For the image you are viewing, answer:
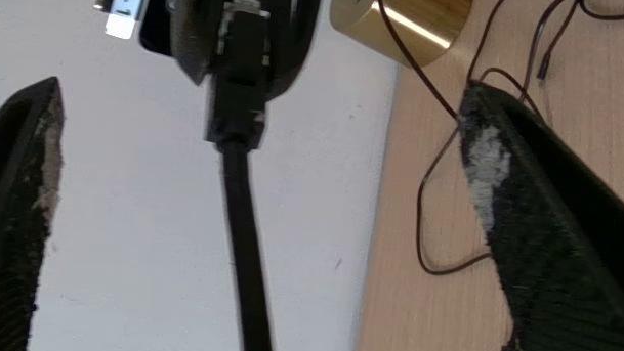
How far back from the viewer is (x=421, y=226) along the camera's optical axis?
0.643 m

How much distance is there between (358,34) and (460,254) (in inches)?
10.36

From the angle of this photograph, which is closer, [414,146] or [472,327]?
[472,327]

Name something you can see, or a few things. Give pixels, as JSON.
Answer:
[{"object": "ethernet cable", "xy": [250, 244]}]

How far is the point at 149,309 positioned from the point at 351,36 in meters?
0.362

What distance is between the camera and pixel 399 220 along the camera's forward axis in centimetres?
67.8

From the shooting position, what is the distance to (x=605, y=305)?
0.086 metres

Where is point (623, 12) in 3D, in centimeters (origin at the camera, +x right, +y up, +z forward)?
(23.3, 12.5, 54.0)

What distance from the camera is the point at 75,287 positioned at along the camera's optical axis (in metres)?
0.539

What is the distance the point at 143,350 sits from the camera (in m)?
0.553

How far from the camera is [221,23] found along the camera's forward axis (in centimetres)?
14.1

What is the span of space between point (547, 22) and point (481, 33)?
0.084m

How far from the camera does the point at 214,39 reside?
0.459 feet

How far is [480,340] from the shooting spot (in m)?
0.534

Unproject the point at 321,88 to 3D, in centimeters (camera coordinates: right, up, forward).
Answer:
(0.8, 9.5, 72.8)

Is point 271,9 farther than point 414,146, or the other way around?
point 414,146

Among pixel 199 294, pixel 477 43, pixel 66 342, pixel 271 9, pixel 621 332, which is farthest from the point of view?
pixel 477 43

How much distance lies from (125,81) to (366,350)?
339 mm
